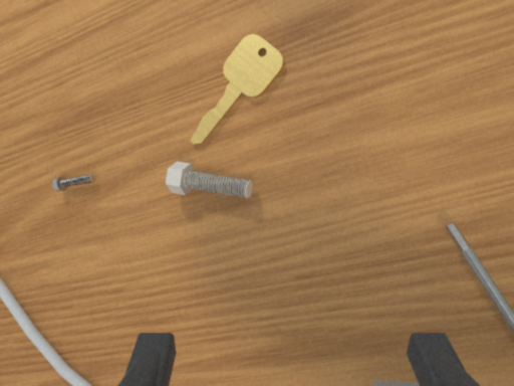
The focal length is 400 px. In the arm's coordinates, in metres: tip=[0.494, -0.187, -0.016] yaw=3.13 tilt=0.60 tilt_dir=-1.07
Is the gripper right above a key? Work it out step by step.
Key: pixel (243, 79)
Going straight down, the gripper lands at: (322, 302)
Error right in the picture ≈ -0.033 m
Error up in the picture ≈ 0.095 m
Picture right, in the arm's axes = (cos(yaw), sin(yaw)) = (cos(3.13), sin(3.13)) = (-1.000, 0.012)
Picture up, in the arm's axes = (-sin(yaw), cos(yaw)) = (-0.012, -1.000)
Move = error right × picture right + error up × picture up = -0.033 × (-1.000, 0.012) + 0.095 × (-0.012, -1.000) = (0.032, -0.095) m
Goal = tip + move = (0.494, -0.187) + (0.032, -0.095) = (0.526, -0.282) m
Length of the move = √(0.032² + (-0.095)²) = 0.100 m
Lined up (within 0.02 m)? 0.100 ≥ 0.02, so no
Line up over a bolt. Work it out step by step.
Bolt: pixel (190, 180)
Going straight down, the gripper lands at: (322, 302)
Error right in the picture ≈ -0.056 m
Error up in the picture ≈ 0.050 m
Picture right, in the arm's axes = (cos(yaw), sin(yaw)) = (cos(3.13), sin(3.13)) = (-1.000, 0.012)
Picture up, in the arm's axes = (-sin(yaw), cos(yaw)) = (-0.012, -1.000)
Move = error right × picture right + error up × picture up = -0.056 × (-1.000, 0.012) + 0.050 × (-0.012, -1.000) = (0.055, -0.051) m
Goal = tip + move = (0.494, -0.187) + (0.055, -0.051) = (0.549, -0.238) m
Length of the move = √(0.055² + (-0.051)²) = 0.075 m
Lined up already (within 0.02 m)? 0.075 ≥ 0.02, so no
